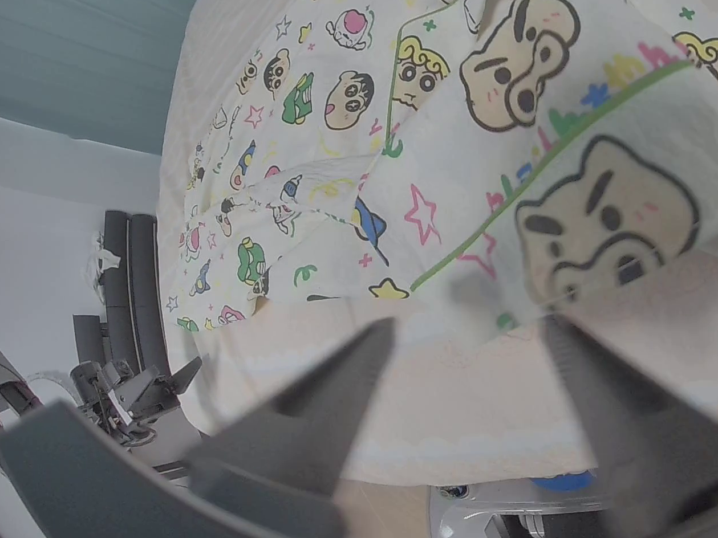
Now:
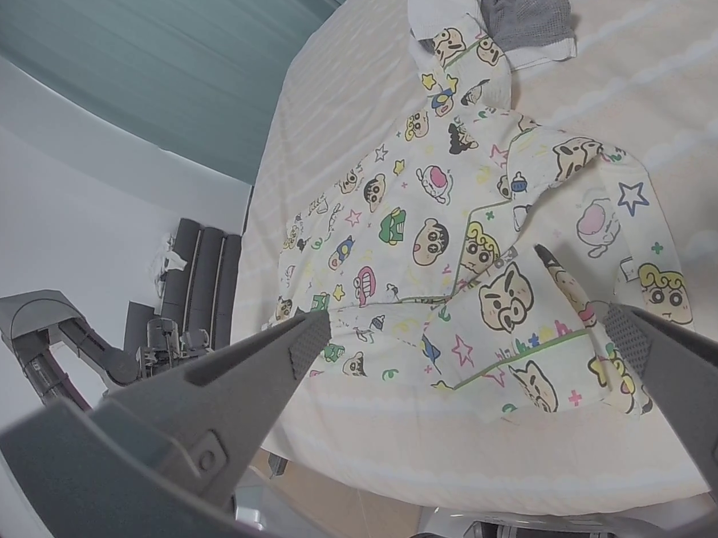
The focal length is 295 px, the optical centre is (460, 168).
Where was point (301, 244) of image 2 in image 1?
[201, 173]
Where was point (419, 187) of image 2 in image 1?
[330, 42]
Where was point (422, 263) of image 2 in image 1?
[339, 127]
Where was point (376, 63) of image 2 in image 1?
out of view
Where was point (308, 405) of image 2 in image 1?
[238, 377]
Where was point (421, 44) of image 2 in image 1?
out of view
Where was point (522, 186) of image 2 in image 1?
out of view
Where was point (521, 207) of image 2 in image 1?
out of view
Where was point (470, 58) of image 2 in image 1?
out of view
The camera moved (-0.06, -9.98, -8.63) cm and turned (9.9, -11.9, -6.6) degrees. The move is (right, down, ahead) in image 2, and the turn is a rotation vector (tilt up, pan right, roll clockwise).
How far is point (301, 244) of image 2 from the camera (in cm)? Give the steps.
Same point in image 1: (201, 173)
Lens distortion: too large to triangulate
Depth by eye ≈ 47.0 cm
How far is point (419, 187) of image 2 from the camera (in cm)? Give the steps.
Same point in image 1: (330, 42)
Lens distortion: too large to triangulate
Depth by eye ≈ 35.6 cm
